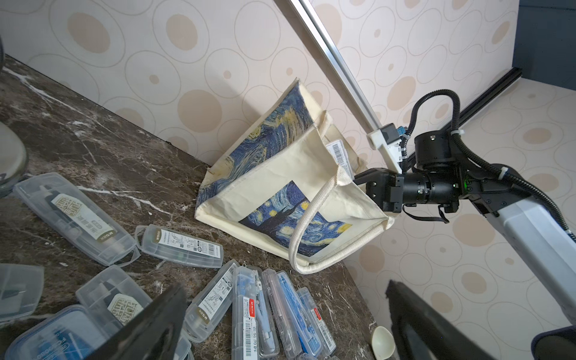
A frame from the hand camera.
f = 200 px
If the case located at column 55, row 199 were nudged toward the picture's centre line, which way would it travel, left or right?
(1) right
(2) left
(1)

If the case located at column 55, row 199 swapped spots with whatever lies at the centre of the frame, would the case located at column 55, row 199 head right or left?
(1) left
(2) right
(2)

